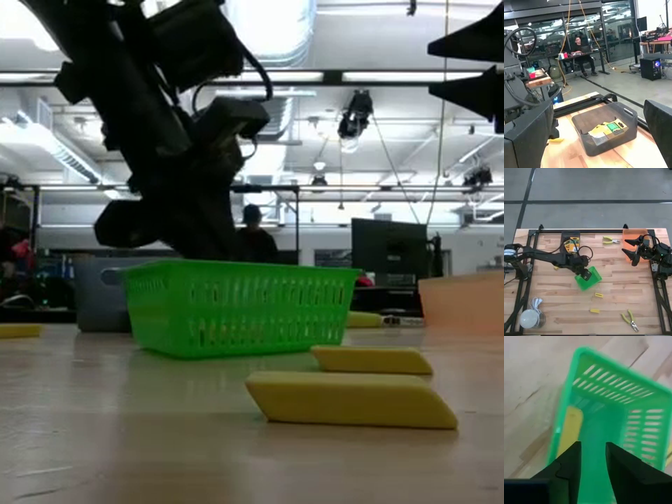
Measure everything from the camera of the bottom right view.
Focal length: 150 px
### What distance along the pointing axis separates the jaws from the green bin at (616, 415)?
8.2 cm

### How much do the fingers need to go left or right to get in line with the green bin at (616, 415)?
Right: 3.5 cm

